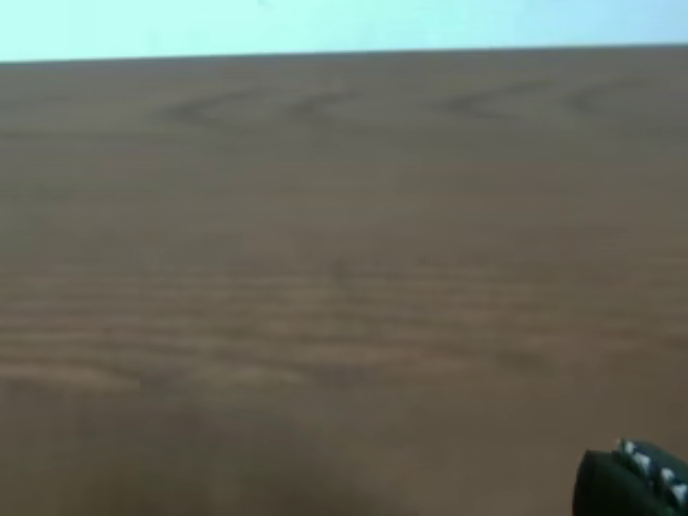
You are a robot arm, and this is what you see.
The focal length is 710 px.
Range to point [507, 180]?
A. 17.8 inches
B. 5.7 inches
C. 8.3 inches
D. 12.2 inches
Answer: A
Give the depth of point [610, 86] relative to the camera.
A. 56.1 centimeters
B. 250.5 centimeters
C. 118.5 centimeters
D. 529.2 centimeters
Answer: A
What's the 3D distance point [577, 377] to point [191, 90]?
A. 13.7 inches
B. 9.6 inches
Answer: A
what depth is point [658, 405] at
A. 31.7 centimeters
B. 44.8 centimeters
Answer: A
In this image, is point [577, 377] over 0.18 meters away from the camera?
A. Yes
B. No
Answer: A
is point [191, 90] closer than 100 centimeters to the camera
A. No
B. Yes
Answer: B
